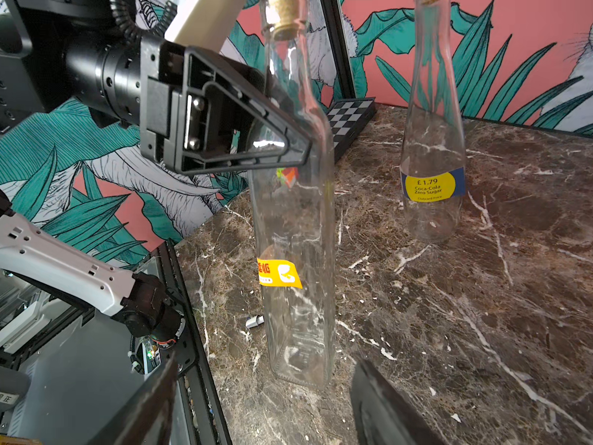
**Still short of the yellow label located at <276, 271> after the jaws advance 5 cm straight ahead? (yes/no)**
yes

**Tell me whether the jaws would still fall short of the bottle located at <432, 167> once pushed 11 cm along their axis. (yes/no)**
yes

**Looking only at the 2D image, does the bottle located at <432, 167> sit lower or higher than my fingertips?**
higher

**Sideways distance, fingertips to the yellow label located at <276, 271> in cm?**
right by 0.9 cm

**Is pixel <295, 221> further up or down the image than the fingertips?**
up

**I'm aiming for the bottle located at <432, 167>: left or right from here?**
right

